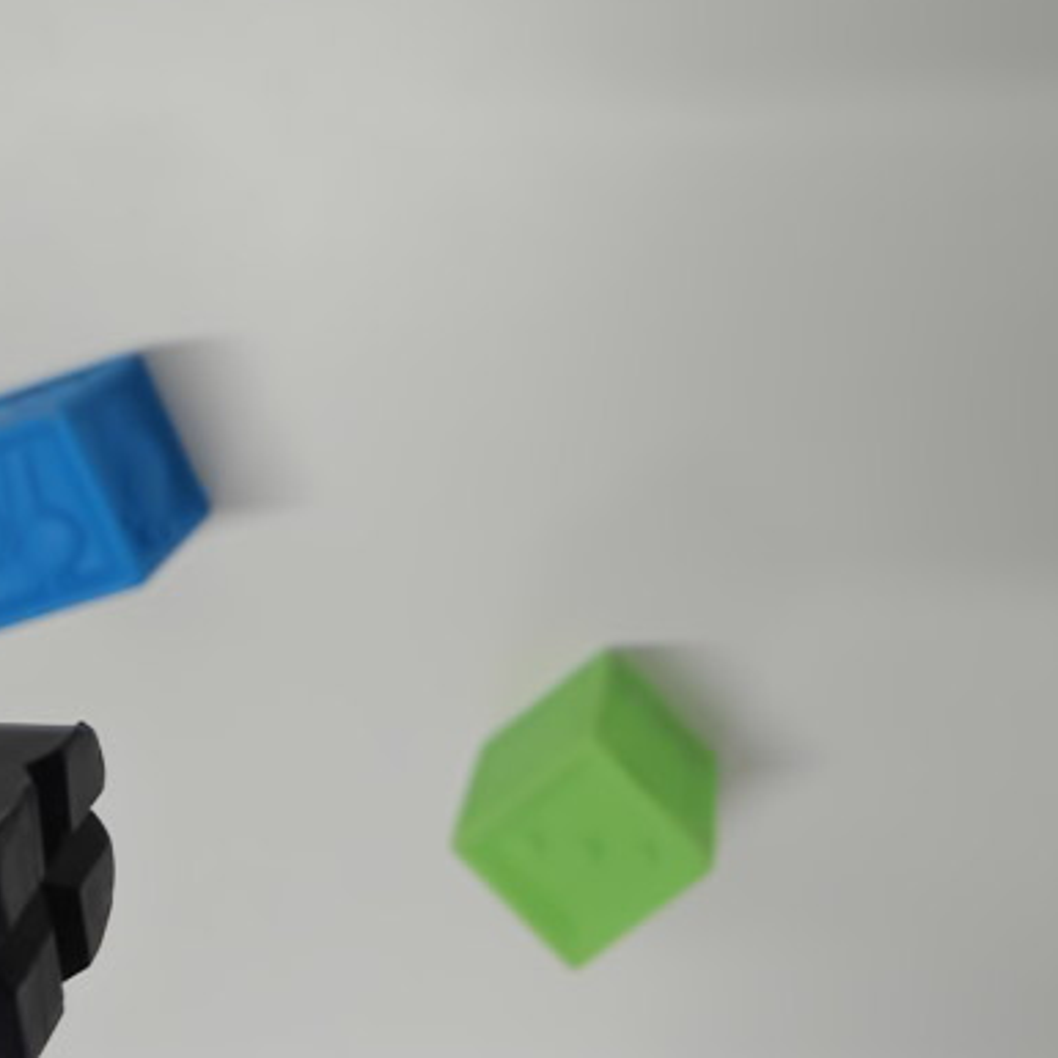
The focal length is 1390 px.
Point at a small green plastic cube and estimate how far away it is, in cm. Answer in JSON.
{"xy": [586, 806], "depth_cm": 38.6}
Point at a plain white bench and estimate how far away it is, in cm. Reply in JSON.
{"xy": [886, 152], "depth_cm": 38.5}
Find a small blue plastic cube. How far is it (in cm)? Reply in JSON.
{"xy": [42, 496], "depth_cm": 36.7}
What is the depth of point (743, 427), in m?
0.409
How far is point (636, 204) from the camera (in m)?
0.391
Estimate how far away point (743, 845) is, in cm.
44.8
